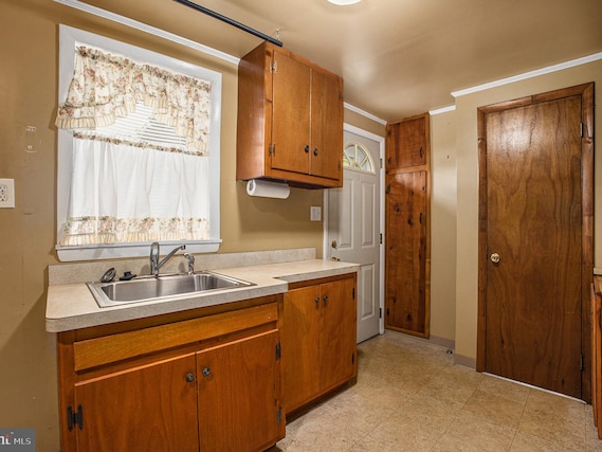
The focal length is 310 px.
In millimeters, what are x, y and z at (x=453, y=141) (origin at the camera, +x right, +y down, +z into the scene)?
(1551, -862, 3208)

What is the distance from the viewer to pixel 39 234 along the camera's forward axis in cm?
156

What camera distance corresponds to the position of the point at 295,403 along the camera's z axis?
1.93 meters

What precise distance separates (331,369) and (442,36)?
2287 mm

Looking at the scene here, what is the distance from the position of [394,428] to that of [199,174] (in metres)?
2.02

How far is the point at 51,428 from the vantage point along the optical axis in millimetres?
1564

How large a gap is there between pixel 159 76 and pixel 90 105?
45cm

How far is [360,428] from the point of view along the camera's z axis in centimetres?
191

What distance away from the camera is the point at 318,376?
207cm

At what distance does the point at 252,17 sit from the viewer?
1815 mm

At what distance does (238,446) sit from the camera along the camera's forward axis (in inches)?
58.8

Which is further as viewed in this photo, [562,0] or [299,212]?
[299,212]

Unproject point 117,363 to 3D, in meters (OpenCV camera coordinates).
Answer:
(-0.69, 0.52, 1.19)

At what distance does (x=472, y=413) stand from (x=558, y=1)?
246 cm

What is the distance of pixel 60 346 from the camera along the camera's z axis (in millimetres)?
1073

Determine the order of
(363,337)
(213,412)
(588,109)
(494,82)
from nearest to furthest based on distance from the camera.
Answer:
(213,412), (588,109), (494,82), (363,337)

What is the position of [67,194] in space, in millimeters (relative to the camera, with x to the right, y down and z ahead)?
(-1207, -164, 1622)

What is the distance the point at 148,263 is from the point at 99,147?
688 millimetres

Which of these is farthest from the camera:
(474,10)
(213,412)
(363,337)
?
(363,337)

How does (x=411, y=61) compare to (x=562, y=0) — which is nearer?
(x=562, y=0)

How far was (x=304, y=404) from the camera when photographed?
2.01m

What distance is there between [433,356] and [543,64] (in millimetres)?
2577

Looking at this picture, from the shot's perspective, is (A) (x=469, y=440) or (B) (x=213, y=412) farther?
(A) (x=469, y=440)
